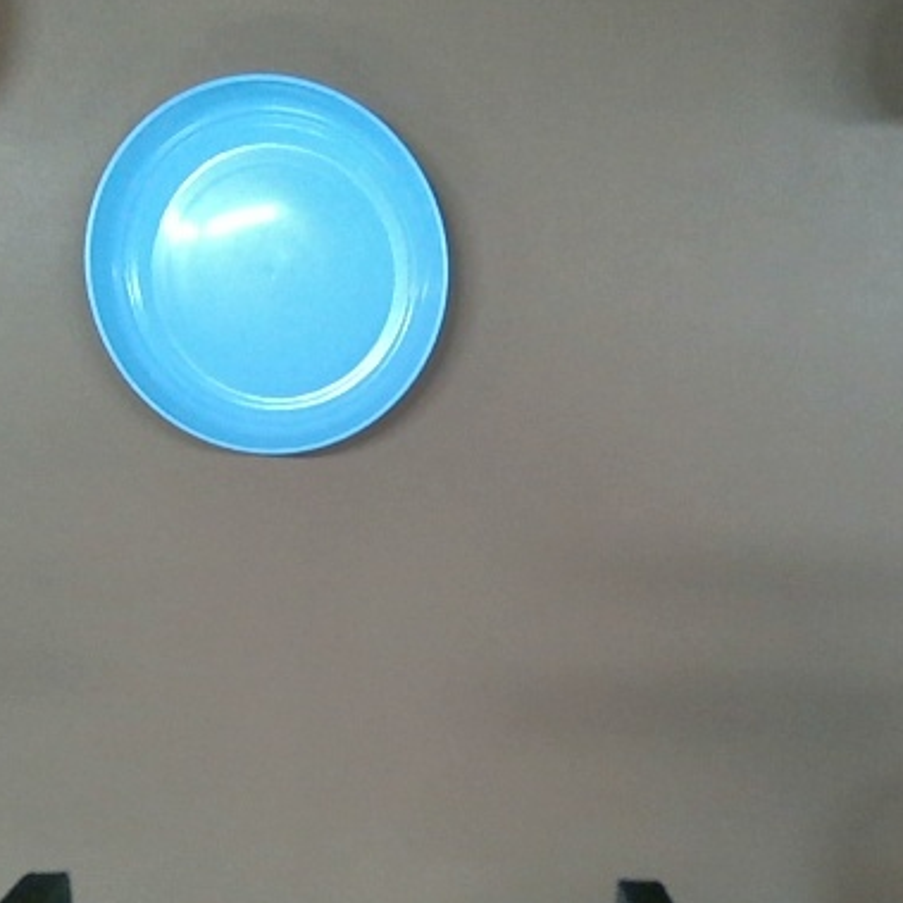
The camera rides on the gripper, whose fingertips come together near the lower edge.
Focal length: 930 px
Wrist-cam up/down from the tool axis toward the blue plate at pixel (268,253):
up
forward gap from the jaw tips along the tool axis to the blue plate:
37.5 cm
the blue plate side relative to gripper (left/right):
left
